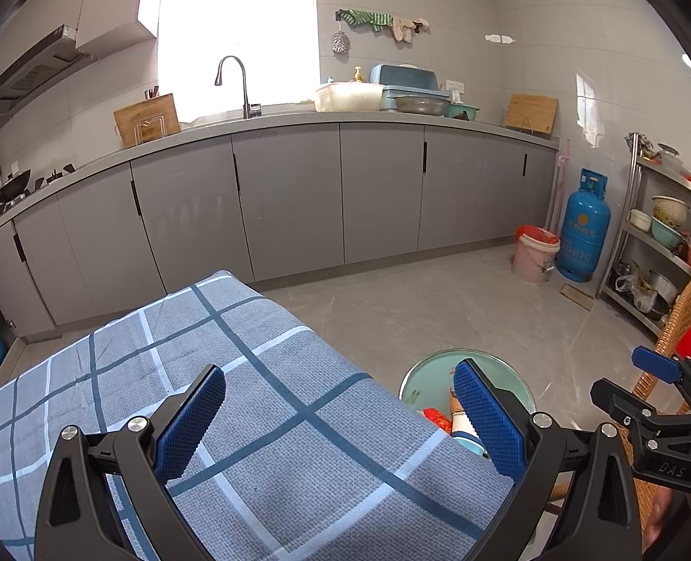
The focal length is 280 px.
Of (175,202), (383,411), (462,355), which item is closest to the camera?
(383,411)

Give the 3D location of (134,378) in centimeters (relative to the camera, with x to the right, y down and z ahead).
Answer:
(-26.1, 12.0, 26.0)

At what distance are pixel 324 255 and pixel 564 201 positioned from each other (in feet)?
5.55

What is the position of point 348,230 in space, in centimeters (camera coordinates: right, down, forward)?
(1.4, -22.6, 125.1)

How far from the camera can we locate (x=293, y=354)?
309mm

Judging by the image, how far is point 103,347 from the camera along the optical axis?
29.1 centimetres

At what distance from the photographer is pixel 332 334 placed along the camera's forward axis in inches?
41.49

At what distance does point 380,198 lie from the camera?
122.0 centimetres

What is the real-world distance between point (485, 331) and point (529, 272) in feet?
1.78

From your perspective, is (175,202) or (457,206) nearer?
(175,202)

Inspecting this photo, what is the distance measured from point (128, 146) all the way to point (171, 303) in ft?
4.31

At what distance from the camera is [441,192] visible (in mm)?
1303

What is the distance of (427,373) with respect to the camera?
17.31 inches

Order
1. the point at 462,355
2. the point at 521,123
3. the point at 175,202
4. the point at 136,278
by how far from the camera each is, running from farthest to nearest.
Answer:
the point at 521,123
the point at 136,278
the point at 175,202
the point at 462,355

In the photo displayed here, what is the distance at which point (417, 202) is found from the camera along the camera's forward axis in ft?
4.24

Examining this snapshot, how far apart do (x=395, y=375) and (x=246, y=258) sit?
77.0 cm

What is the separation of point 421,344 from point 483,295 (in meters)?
0.48

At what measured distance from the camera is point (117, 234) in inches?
34.56

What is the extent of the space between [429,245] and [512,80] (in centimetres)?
170.5

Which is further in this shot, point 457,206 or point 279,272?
point 457,206

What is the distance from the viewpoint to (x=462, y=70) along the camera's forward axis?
1.49 meters

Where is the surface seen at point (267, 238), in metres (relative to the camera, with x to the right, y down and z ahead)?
(-0.327, -0.176, 1.143)

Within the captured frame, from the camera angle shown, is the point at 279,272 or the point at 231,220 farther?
the point at 279,272
